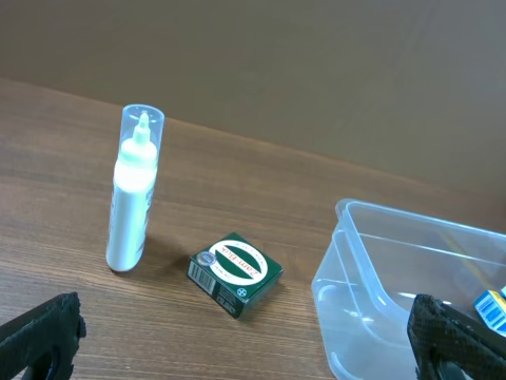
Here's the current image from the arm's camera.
Edge to edge, the small green box spans 66 mm.
The small green box sits 299 mm from the camera.
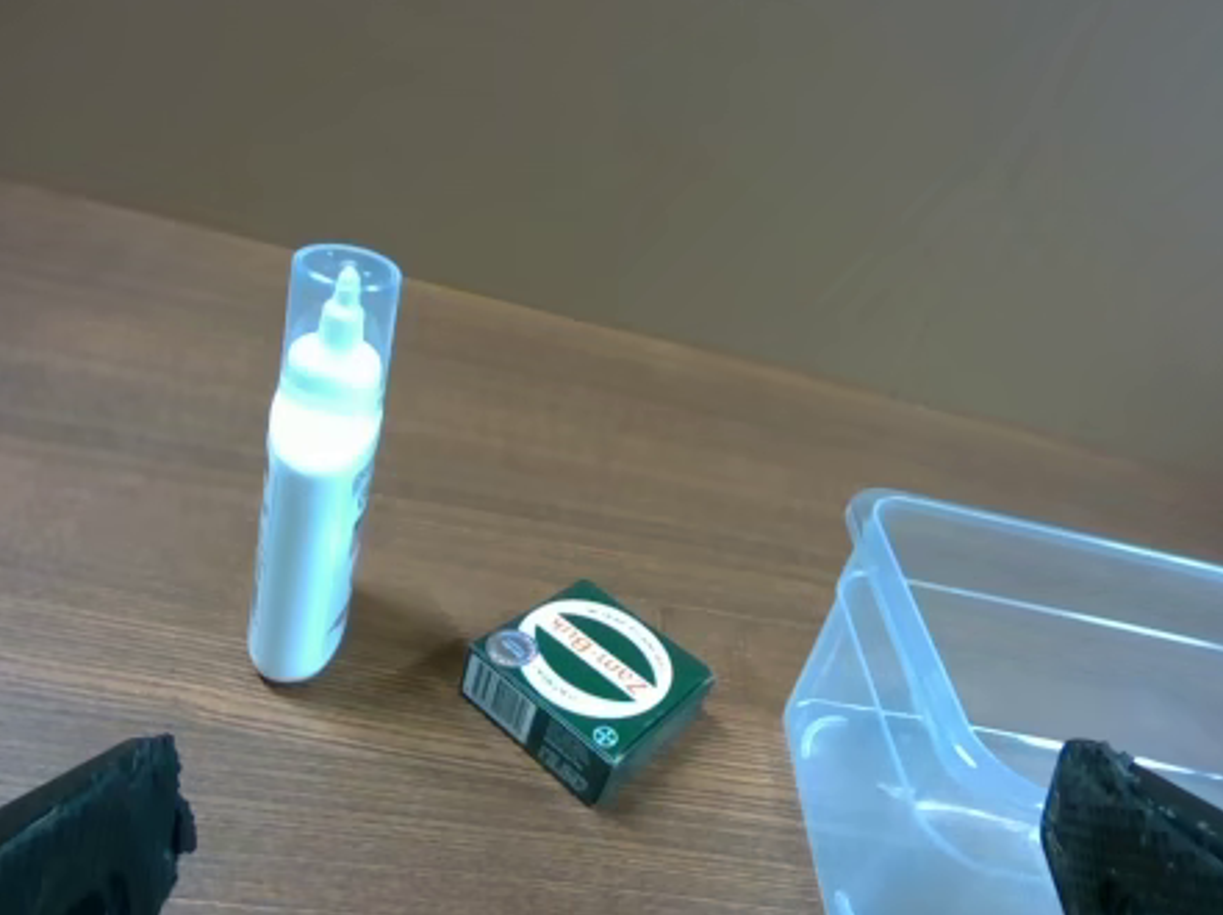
The small green box sits 298 mm from the camera.
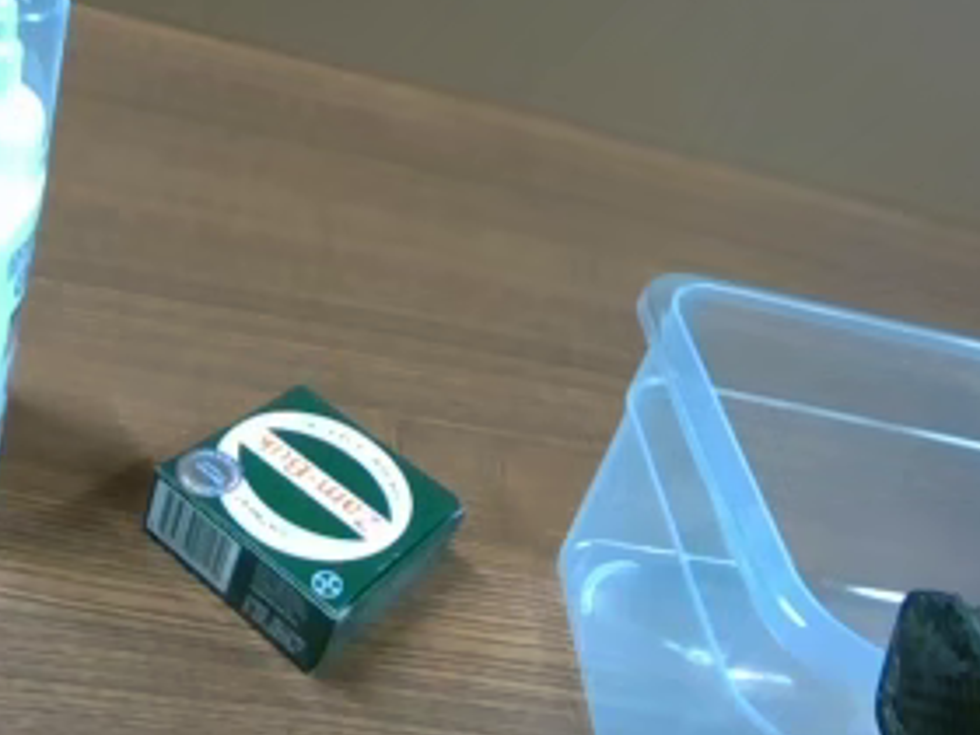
The small green box sits 297 mm from the camera.
